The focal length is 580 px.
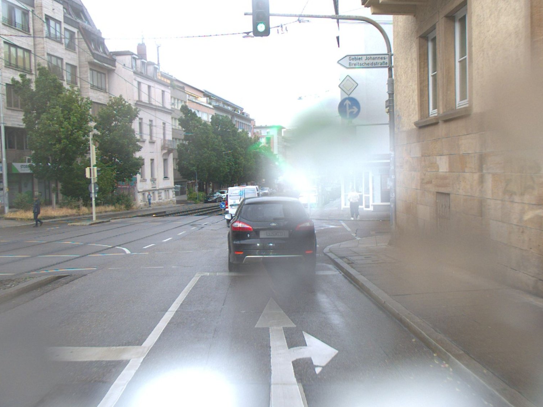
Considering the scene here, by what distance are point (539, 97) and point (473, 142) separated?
7.62 ft

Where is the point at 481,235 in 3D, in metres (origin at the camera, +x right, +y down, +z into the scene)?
(3.47, 0.51, 9.61)

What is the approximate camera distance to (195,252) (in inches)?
643

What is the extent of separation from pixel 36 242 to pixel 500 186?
18003 mm

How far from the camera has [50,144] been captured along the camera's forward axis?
138ft

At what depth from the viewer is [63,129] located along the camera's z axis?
44.4 metres

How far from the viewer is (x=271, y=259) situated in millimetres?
10865

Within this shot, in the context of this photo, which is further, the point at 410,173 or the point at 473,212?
the point at 410,173

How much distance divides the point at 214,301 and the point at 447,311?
3289 millimetres

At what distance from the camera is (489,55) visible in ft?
29.6

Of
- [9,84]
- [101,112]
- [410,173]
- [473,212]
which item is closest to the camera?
[473,212]

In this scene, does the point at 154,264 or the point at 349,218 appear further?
the point at 349,218

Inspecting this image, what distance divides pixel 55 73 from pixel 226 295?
49544 millimetres

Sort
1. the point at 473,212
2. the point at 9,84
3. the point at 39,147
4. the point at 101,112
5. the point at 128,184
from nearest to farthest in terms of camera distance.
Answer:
1. the point at 473,212
2. the point at 39,147
3. the point at 9,84
4. the point at 101,112
5. the point at 128,184

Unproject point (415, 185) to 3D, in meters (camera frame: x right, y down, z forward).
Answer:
(3.35, -0.39, 13.51)

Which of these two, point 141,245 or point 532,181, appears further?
point 141,245

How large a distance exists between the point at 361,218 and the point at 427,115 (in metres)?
16.4

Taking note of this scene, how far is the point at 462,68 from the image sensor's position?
10913 millimetres

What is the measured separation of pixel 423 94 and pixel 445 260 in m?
3.58

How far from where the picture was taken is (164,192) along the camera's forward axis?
232ft

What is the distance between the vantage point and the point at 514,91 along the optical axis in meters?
8.18

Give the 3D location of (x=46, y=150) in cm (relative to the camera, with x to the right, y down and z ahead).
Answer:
(-1662, -372, 4265)

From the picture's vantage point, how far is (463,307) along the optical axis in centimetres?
702
